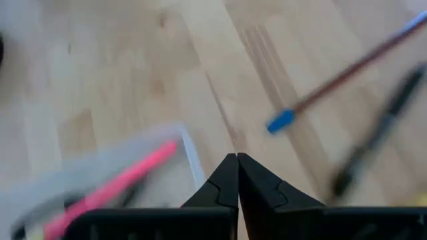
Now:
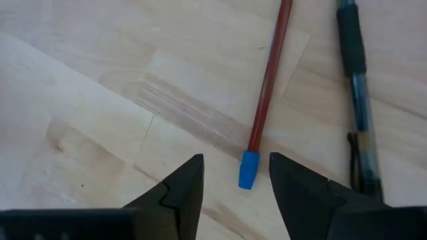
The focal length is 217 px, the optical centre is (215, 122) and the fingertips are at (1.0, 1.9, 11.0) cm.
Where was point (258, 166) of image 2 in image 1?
[286, 124]
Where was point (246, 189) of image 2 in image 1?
[269, 131]
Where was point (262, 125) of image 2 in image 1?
[310, 102]
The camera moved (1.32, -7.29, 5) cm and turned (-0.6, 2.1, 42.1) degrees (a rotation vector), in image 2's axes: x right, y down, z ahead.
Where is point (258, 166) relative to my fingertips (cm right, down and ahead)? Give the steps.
In image 1: (286, 124)
Lens distortion: small
Corrected for the turn = (286, 124) rotated by (0.6, -2.1, -42.1) degrees = (261, 77)
Parallax in y = 77 - 166 = -89 px
Pixels from centre = 77 - 122 = -45 px
Depth = (focal length × move down - pixels from centre × move ahead) / parallax = (217 × (-7.29) - (-45) × 5) / (-89) = (-1581.93 - (-225)) / (-89) = -1356.93 / (-89) = 15.2 cm
Right of the camera = (x - centre x) × depth / focal length = (258 - 215) × 15.2 / 217 = 3.0 cm
Down from the camera = (y - centre y) × depth / focal length = (166 - 122) × 15.2 / 217 = 3.1 cm
Offset = (right, down, depth) - fingertips = (3.0, 3.1, 15.2) - (1.0, 1.9, 11.0) = (2.0, 1.2, 4.2) cm
Between the fingers? no
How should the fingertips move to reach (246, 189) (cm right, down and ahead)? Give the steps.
In image 1: (269, 131)
Lens distortion: small
Corrected for the turn = (269, 131) rotated by (0.6, -2.1, -42.1) degrees = (253, 93)
Parallax in y = 93 - 189 = -96 px
Pixels from centre = 93 - 122 = -29 px
Depth = (focal length × move down - pixels from centre × move ahead) / parallax = (217 × (-7.29) - (-29) × 5) / (-96) = (-1581.93 - (-145)) / (-96) = -1436.93 / (-96) = 15.0 cm
Right of the camera = (x - centre x) × depth / focal length = (246 - 215) × 15.0 / 217 = 2.1 cm
Down from the camera = (y - centre y) × depth / focal length = (189 - 122) × 15.0 / 217 = 4.6 cm
Offset = (right, down, depth) - fingertips = (2.1, 4.6, 15.0) - (1.0, 1.9, 11.0) = (1.1, 2.7, 4.0) cm
Between the fingers? no
